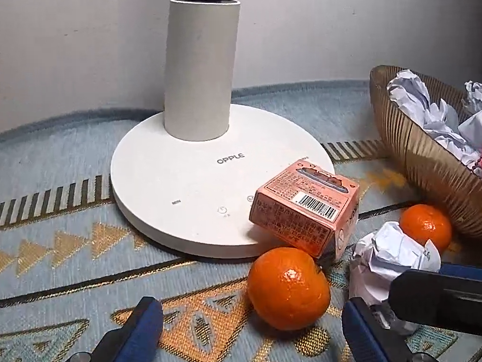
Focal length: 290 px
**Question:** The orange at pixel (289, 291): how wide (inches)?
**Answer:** 1.3 in

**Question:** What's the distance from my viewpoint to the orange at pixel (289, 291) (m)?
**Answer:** 0.116 m

